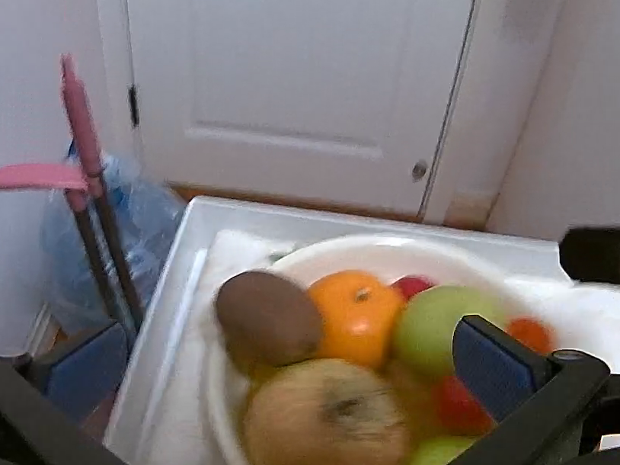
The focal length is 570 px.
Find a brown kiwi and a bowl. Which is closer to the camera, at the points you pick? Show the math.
Brown kiwi: at (269, 320), depth ≈ 25.5 cm
Bowl: at (388, 258), depth ≈ 35.0 cm
Depths: 25.5 < 35.0
Answer: brown kiwi
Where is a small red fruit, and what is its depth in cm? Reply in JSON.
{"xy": [459, 413], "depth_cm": 21.8}
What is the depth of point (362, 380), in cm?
24.1
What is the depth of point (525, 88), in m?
1.231
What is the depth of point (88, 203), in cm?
52.4
